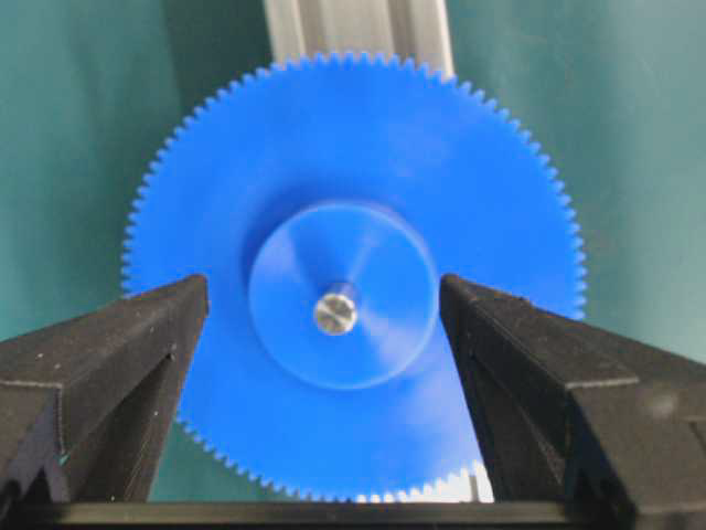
object width the shaft	12 mm
